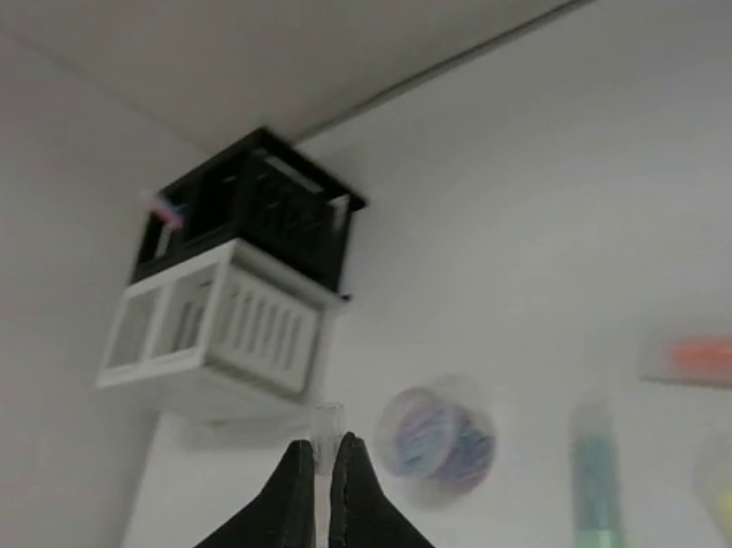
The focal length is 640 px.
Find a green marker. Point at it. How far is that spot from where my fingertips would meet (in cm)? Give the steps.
Where the fingertips would meet: pixel (332, 452), depth ~ 14.9 cm
Green marker: pixel (594, 447), depth ~ 35.9 cm
Ahead = object depth - fingertip depth = 35.9 - 14.9 = 21.0 cm
Right of the fingertips ~ 14.1 cm
Down from the fingertips ~ 2.4 cm
Straight-line distance = sqrt(ahead**2 + right**2 + down**2) = sqrt(21.0**2 + 14.1**2 + 2.4**2) = 25.4 cm
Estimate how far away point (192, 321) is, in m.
0.555
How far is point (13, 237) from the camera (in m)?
0.709
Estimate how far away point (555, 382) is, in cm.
39.6
